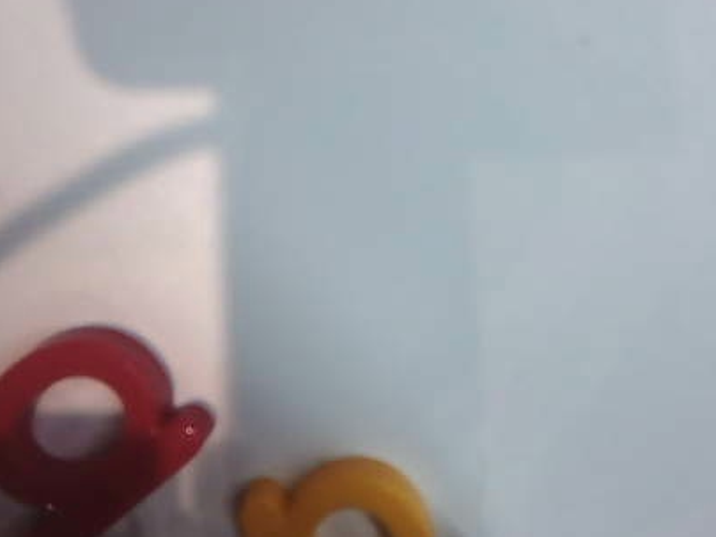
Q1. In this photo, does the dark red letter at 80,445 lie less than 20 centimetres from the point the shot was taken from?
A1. Yep

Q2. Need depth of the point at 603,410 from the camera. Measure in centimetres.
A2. Looks like 10.0 centimetres.

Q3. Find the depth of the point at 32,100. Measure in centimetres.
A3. Approximately 9.4 centimetres.

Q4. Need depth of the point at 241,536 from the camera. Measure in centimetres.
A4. I'd say 10.5 centimetres.

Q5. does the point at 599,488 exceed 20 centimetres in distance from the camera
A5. Nope

